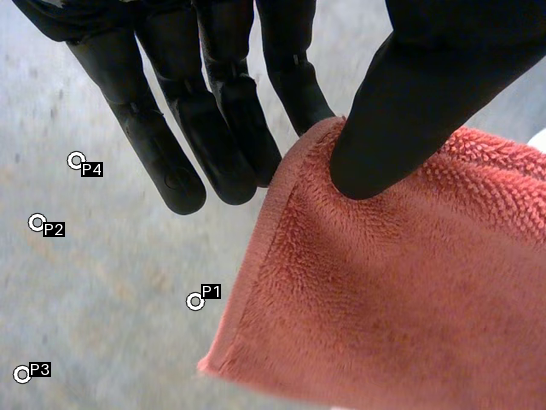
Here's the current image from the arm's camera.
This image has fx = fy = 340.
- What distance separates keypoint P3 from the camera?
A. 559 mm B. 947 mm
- A
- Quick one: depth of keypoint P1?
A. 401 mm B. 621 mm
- B
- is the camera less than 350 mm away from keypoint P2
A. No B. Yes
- A
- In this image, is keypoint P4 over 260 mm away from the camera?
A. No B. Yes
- B
